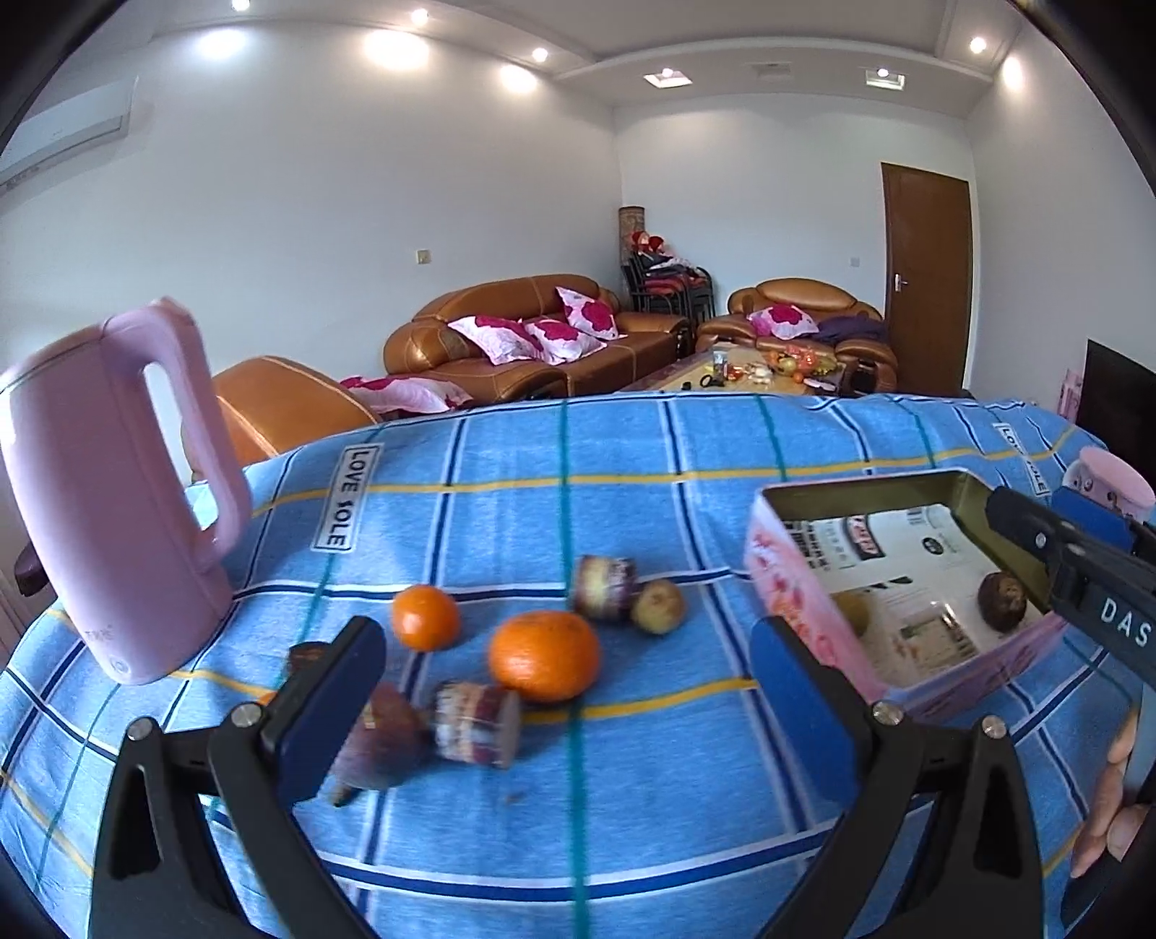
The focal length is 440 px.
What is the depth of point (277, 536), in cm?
27.6
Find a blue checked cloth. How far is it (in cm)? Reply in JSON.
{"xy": [651, 461], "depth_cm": 30.0}
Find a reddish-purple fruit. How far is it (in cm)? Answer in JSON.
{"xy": [380, 747], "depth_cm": 12.5}
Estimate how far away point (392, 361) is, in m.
2.234
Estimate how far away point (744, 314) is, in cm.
328.8
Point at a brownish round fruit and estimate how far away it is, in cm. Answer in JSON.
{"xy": [657, 605], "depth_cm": 20.1}
